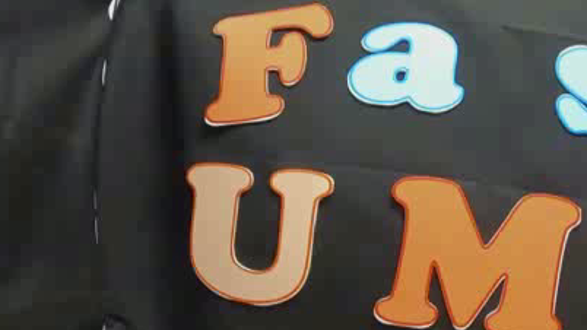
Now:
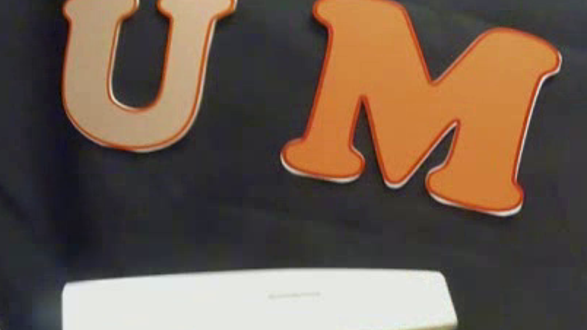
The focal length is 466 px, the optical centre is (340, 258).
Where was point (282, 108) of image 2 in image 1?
[372, 272]
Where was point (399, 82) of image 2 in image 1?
[460, 248]
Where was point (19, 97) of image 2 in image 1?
[149, 249]
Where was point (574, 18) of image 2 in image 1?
out of view
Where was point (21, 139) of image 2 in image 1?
[150, 284]
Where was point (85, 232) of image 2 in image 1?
out of view
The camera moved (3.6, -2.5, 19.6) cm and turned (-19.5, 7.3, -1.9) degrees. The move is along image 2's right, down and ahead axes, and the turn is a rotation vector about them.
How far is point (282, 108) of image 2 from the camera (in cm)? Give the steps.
In image 1: (372, 272)
Lens distortion: too large to triangulate
Depth ≈ 58.9 cm
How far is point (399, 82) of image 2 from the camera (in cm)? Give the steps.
In image 1: (460, 248)
Lens distortion: too large to triangulate
Depth ≈ 57.4 cm
